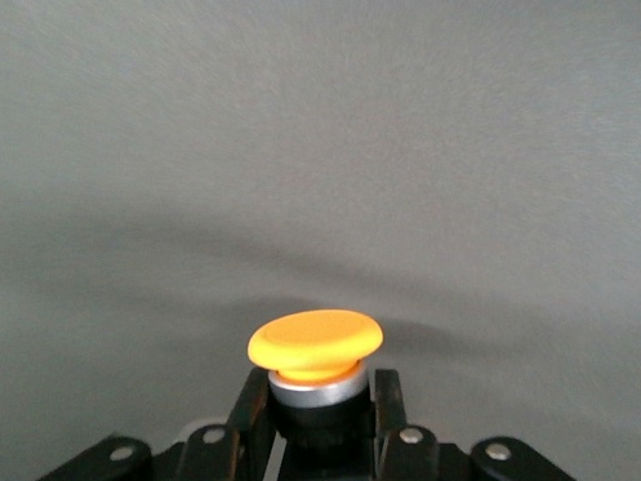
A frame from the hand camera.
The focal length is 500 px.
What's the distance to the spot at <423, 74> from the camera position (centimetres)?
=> approx. 18.3 cm
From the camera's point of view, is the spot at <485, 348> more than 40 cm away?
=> no
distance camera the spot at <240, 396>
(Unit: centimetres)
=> approx. 14.6 cm
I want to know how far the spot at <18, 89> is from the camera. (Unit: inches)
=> approx. 8.0 in
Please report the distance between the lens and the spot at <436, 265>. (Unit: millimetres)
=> approx. 191 mm
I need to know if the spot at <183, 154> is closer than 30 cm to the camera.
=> yes
